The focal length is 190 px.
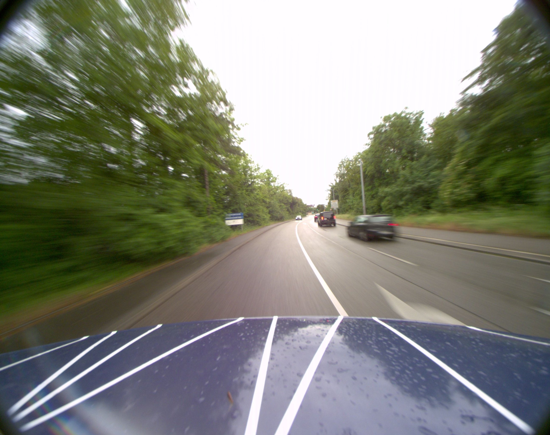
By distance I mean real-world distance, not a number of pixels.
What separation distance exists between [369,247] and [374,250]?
81 centimetres

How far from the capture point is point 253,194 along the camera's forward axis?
29.0 meters

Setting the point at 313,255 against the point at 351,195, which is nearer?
the point at 313,255

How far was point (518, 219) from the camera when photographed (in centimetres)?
964

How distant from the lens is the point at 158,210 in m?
5.94

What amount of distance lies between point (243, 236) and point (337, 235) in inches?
307

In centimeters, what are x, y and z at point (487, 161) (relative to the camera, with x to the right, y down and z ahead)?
(1493, -408, 1367)

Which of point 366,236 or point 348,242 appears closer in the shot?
point 366,236

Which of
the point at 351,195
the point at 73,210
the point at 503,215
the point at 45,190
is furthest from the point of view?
the point at 351,195

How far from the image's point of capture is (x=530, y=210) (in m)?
11.4

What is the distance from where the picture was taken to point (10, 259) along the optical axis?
3390 mm

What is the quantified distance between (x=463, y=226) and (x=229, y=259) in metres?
12.8

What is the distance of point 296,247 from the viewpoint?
34.5 ft

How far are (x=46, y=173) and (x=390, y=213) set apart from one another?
86.3ft

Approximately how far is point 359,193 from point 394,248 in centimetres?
3945

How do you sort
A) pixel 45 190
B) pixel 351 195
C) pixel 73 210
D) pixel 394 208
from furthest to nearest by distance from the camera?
pixel 351 195 → pixel 394 208 → pixel 45 190 → pixel 73 210

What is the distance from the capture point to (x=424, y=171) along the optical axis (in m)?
20.2

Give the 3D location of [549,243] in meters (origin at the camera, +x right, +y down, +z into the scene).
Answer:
(10.05, 0.89, 7.10)

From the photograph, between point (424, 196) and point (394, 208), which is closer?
point (424, 196)

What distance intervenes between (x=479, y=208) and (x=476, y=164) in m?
3.34

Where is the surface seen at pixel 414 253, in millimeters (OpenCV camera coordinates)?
(5667, 1381, 7882)

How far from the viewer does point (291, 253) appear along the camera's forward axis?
346 inches

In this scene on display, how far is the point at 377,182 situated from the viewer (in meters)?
32.1
